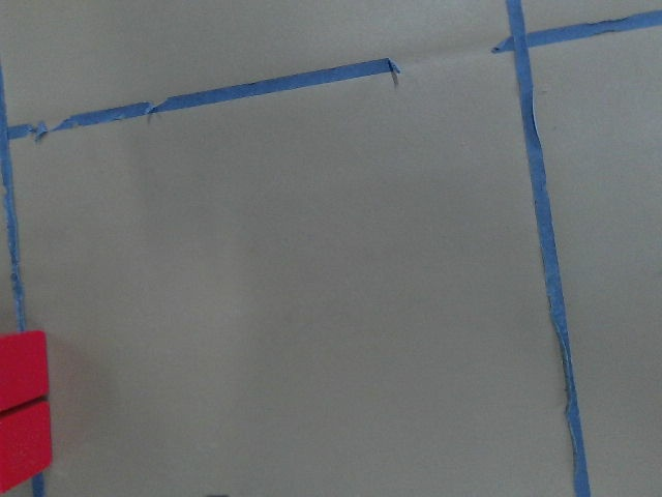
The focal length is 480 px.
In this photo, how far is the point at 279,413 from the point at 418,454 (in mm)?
102

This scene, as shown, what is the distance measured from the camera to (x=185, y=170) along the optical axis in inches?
14.19

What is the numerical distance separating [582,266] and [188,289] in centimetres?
28.0

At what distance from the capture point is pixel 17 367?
0.34m

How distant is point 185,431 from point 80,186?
20.3 centimetres

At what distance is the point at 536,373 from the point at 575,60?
0.22 metres

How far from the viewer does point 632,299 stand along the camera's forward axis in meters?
0.32

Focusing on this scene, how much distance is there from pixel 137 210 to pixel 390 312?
0.674ft

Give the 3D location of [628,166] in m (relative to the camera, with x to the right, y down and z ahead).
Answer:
(0.200, -0.055, 0.323)

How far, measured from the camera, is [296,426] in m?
0.34

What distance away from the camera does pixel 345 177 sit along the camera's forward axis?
34.6 cm

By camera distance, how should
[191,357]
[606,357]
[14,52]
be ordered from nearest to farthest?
[606,357], [191,357], [14,52]

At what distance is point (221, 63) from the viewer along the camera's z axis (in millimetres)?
360

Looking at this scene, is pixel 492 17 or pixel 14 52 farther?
pixel 14 52

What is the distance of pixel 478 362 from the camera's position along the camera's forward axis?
331mm

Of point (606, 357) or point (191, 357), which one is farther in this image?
point (191, 357)

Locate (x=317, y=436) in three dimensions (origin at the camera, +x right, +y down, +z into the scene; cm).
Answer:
(-1.1, 13.6, 34.3)

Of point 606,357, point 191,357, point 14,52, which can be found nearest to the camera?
point 606,357

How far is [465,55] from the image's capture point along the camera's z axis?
0.34 meters

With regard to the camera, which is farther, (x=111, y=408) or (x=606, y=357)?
(x=111, y=408)

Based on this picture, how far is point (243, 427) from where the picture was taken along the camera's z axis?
350 mm

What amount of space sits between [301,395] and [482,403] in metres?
0.13

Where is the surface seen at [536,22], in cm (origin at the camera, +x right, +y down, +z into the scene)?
(14.2, -15.7, 33.3)
